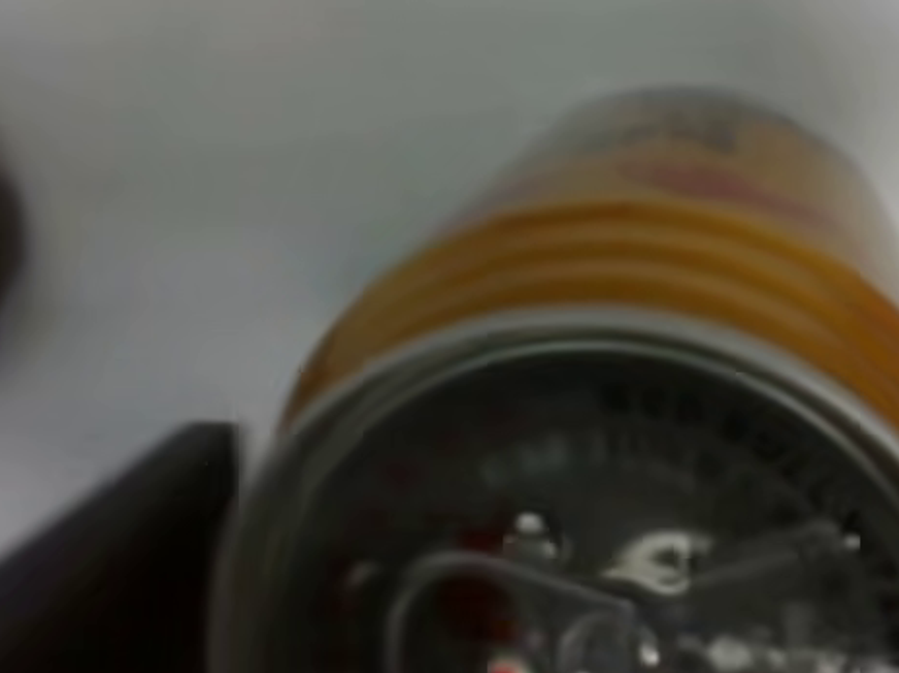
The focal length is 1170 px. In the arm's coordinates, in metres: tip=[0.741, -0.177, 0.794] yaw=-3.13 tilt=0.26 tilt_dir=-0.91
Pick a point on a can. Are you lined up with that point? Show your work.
Can: at (600, 342)
Spot straight below the gripper: (694, 374)
Error right in the image ≈ 0.000 m
Error up in the image ≈ 0.030 m
Image right, in the arm's axes = (cos(yaw), sin(yaw)) = (cos(-3.13), sin(-3.13)) = (-1.000, -0.012)
Image up, in the arm's axes = (-sin(yaw), cos(yaw)) = (0.012, -1.000)
Move = error right * image right + error up * image up = 0.000 * (-1.000, -0.012) + 0.030 * (0.012, -1.000) = (0.000, -0.030) m
New position = tip + move = (0.741, -0.177) + (0.000, -0.030) = (0.741, -0.207) m
Distance to move = sqrt(0.000^2 + (-0.030)^2) = 0.030 m
Lined up (within 0.02 m)? 0.030 >= 0.02, so no
